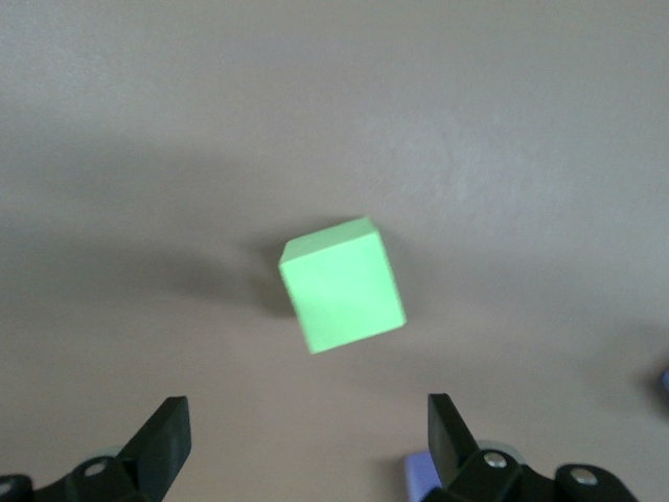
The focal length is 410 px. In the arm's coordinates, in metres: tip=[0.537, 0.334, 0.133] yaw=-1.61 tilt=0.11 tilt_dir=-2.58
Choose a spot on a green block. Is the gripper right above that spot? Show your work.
Green block: at (341, 286)
Going straight down, the gripper lands at: (309, 329)
Gap right in the image: about 0.019 m
Gap up in the image: about 0.026 m
Image right, in the arm's axes = (cos(yaw), sin(yaw)) = (cos(-1.61), sin(-1.61)) = (-0.039, -0.999)
Image up, in the arm's axes = (-sin(yaw), cos(yaw)) = (0.999, -0.039)
Move = gap right * image right + gap up * image up = 0.019 * (-0.039, -0.999) + 0.026 * (0.999, -0.039) = (0.025, -0.020) m
New position = tip + move = (0.537, 0.334) + (0.025, -0.020) = (0.562, 0.314) m
Distance to move = sqrt(0.025^2 + (-0.020)^2) = 0.032 m
Lined up (within 0.02 m)? 0.032 >= 0.02, so no
